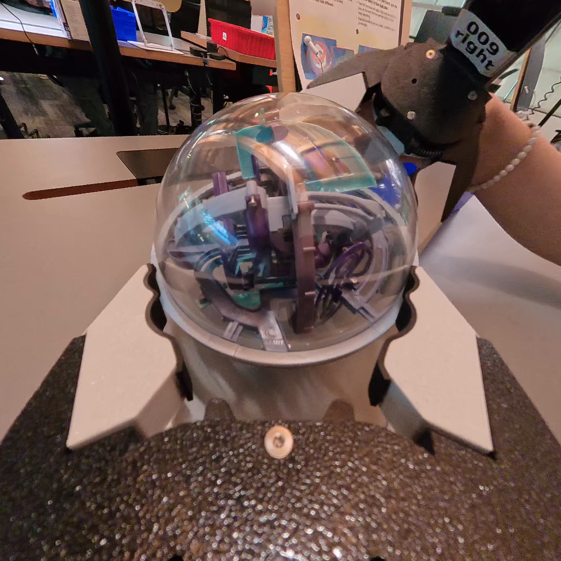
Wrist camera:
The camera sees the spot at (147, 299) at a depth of 9.6 centimetres.
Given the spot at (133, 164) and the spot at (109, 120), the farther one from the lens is the spot at (109, 120).
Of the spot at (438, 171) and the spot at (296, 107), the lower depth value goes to the spot at (296, 107).
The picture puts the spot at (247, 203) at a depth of 9.4 centimetres.
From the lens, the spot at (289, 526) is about 4.0 centimetres away.
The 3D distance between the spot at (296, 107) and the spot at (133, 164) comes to 34.7 centimetres.
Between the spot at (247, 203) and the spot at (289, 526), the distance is 9.2 centimetres.
